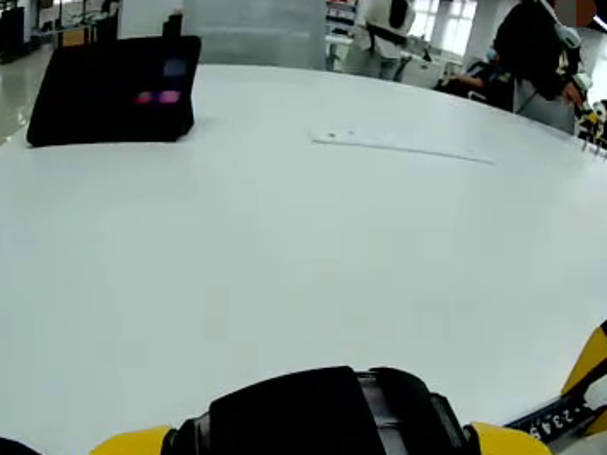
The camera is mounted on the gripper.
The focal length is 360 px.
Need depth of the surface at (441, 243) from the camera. The depth is 297 mm.
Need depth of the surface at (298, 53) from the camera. The depth is 1043 mm.
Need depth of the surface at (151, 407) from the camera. The depth is 143 mm.
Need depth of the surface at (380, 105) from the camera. The depth is 728 mm.
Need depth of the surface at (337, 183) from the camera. The depth is 363 mm.
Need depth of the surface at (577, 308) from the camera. The depth is 244 mm.
